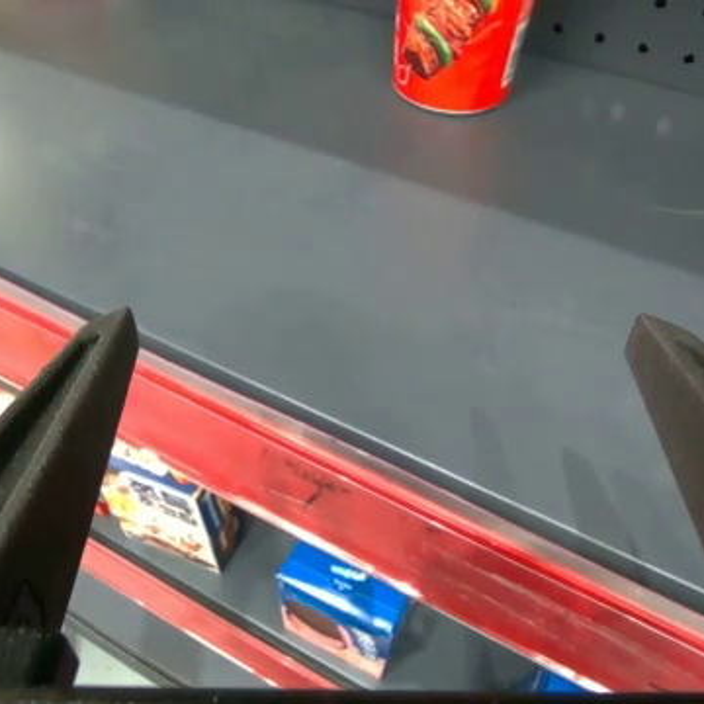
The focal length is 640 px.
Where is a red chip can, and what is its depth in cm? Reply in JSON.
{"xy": [458, 36], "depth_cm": 33.3}
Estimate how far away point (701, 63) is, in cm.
37.0
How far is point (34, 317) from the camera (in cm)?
27.0
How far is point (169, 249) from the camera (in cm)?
28.9
